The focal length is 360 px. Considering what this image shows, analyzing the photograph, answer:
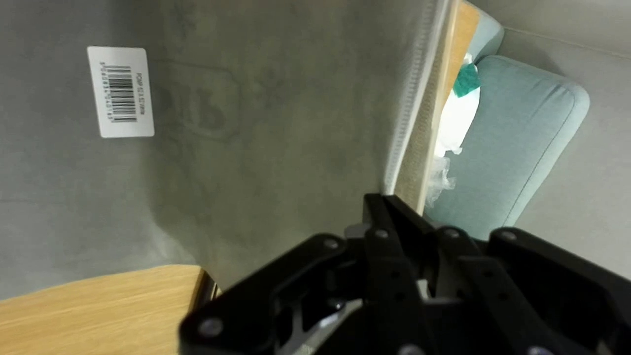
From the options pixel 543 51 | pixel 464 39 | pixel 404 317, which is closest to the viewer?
pixel 404 317

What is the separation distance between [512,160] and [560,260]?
2.965ft

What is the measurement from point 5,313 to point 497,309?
0.34 metres

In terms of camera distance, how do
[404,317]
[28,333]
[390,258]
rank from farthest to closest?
[28,333] → [390,258] → [404,317]

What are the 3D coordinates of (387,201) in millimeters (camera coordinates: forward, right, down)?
(157, 30, 10)

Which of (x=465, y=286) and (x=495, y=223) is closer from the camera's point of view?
(x=465, y=286)

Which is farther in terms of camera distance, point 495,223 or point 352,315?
point 495,223

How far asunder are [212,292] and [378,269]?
32.7 centimetres

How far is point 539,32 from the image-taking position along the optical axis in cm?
91.1

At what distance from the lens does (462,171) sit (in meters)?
0.96

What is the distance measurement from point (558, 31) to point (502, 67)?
159 millimetres

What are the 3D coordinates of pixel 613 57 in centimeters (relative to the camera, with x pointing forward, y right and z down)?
(83.7, 68.1, -28.0)

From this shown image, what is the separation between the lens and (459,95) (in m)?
0.82

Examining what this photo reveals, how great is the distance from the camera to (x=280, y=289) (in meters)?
0.10

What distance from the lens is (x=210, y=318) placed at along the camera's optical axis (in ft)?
0.29

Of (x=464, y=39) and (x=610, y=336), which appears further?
(x=464, y=39)

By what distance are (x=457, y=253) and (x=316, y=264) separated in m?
0.04

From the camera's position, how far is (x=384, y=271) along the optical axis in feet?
0.32

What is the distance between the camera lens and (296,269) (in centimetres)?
10.6

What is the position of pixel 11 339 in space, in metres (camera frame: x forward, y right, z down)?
(0.281, -0.238, 0.125)

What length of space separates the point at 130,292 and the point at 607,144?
105.4 cm

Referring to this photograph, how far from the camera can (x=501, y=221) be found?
957 mm

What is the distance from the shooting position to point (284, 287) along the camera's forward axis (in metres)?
0.10
